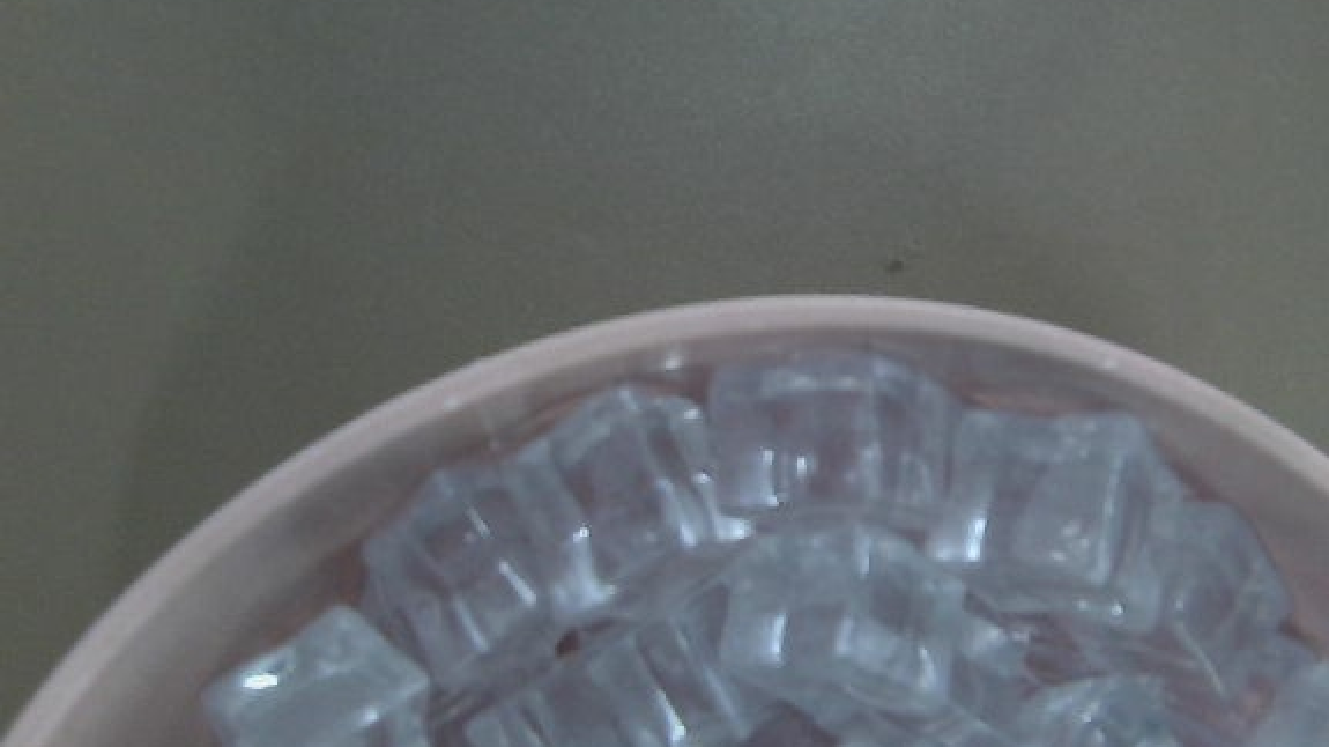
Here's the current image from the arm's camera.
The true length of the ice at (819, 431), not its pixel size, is 37 millimetres.
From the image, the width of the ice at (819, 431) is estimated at 26 millimetres.
